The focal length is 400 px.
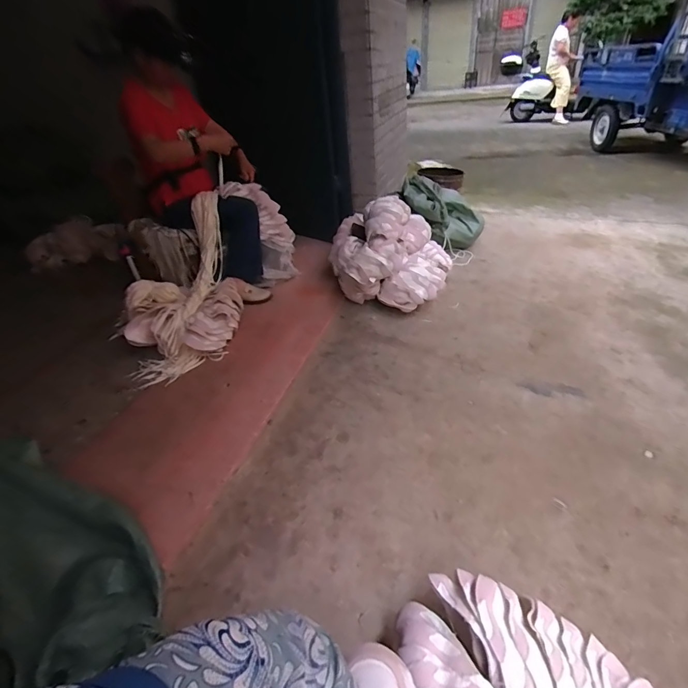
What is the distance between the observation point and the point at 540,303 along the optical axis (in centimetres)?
180.9

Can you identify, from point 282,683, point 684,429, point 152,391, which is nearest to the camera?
point 282,683

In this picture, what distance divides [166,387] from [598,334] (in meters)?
1.70

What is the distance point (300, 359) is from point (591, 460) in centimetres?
98.9

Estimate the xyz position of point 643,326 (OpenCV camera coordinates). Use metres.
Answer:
(1.282, -0.074, 1.693)

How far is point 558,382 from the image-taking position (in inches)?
53.62

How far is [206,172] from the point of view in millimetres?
1658

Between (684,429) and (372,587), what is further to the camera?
(684,429)

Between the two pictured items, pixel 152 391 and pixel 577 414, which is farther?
pixel 152 391

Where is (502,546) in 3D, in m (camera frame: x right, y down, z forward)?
(0.376, 0.480, 0.937)

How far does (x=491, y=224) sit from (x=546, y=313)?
0.96 meters

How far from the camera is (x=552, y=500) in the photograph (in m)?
1.02

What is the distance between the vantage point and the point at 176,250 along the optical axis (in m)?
1.79

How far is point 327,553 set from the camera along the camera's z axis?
94.5 cm

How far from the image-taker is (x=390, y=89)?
2258mm

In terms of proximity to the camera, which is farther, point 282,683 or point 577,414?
point 577,414

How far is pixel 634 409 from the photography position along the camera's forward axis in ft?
4.21

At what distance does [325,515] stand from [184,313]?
0.98m

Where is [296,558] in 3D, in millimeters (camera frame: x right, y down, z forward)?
(-113, 512, 941)

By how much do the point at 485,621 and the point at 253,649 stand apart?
605 millimetres

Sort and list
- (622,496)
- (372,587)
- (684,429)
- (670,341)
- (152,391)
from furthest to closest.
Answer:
(670,341), (152,391), (684,429), (622,496), (372,587)

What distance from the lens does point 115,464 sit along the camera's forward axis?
1193mm

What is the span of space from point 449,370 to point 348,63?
1.58 metres
